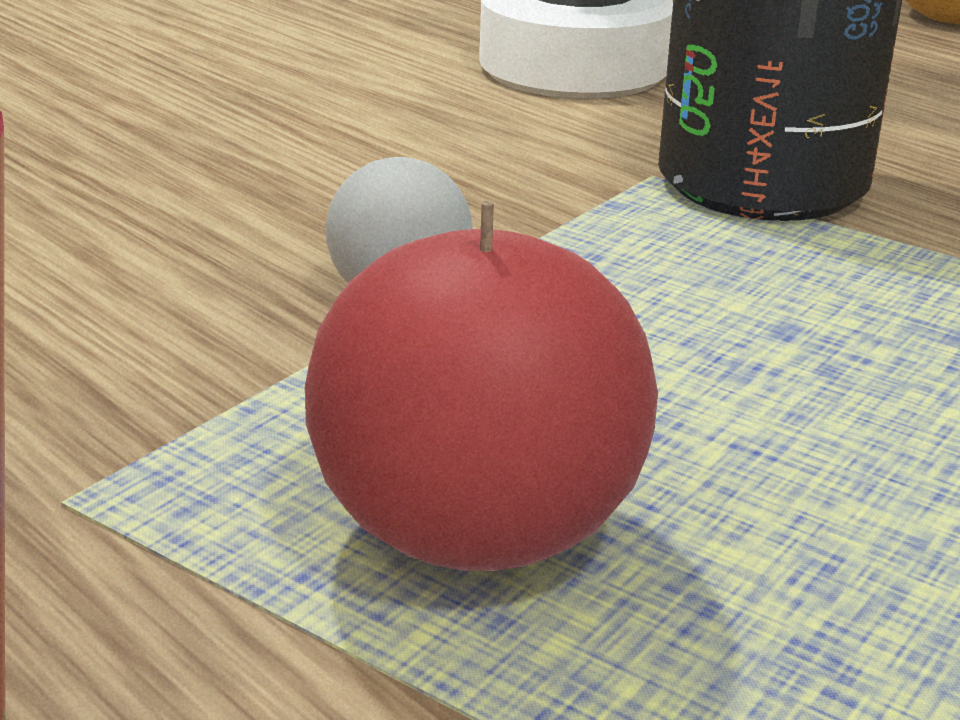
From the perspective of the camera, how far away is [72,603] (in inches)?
11.97

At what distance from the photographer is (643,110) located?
0.600m

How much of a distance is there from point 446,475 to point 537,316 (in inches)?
1.39

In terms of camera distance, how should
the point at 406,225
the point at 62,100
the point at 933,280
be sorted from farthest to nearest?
the point at 62,100
the point at 933,280
the point at 406,225

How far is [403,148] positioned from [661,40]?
134 millimetres

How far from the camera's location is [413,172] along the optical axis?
41.1 cm

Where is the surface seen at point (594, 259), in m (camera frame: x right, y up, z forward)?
(0.036, 0.032, 0.464)

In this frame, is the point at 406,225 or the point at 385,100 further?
the point at 385,100

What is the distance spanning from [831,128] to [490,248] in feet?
0.722

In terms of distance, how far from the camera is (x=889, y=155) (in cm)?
56.1

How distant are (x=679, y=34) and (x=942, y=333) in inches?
5.41

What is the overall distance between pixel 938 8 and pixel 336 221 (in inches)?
16.64

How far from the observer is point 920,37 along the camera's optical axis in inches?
28.00

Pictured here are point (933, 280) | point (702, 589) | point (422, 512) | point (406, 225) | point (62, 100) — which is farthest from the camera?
point (62, 100)

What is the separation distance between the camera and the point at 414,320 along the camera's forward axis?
28.3 cm

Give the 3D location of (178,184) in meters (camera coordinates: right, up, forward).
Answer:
(-0.106, 0.062, 0.513)

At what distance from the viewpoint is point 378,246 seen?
0.405m

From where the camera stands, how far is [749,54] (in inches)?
18.41

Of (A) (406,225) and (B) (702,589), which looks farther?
(A) (406,225)

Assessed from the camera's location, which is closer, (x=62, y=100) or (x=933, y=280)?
(x=933, y=280)

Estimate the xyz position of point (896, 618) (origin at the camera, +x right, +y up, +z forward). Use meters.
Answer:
(0.087, -0.054, 0.306)

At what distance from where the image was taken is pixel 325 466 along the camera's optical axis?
30.0 cm

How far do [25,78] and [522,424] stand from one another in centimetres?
41.1
